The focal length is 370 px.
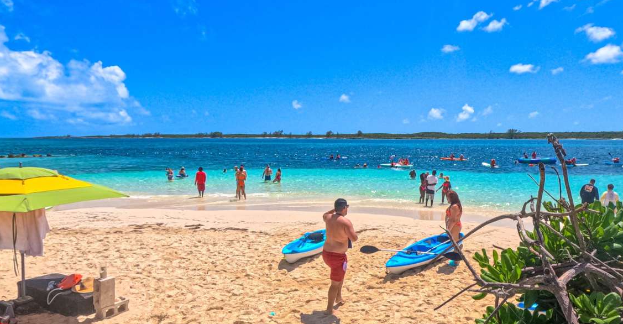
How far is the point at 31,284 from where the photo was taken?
5792 millimetres

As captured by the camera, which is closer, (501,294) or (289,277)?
(501,294)

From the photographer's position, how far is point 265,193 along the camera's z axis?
20263 millimetres

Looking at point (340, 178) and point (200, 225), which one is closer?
point (200, 225)

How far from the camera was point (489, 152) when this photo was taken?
79.7 m

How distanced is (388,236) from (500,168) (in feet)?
113

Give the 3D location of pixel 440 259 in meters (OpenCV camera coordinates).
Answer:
(2.72, 2.05, 7.92)

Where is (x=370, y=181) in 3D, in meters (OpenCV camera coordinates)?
(4.18, 1.35, 26.56)

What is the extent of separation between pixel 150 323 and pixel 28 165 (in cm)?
4862

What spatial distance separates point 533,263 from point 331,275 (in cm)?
362

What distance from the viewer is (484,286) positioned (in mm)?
1872

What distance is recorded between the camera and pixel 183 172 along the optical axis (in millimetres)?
26198

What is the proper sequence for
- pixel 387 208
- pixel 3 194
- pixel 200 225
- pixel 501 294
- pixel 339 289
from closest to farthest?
pixel 501 294
pixel 3 194
pixel 339 289
pixel 200 225
pixel 387 208

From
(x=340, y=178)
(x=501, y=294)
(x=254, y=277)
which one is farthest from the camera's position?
(x=340, y=178)

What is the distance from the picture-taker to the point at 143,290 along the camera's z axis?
6.62m

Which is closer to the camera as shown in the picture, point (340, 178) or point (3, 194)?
point (3, 194)

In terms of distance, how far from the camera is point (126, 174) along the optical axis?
1246 inches

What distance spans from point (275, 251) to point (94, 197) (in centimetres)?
445

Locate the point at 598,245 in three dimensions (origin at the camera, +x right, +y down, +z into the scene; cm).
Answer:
(170, 50, 225)

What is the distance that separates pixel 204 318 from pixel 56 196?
8.86ft

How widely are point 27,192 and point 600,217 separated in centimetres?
578

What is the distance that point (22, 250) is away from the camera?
17.5 ft

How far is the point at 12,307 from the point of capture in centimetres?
528
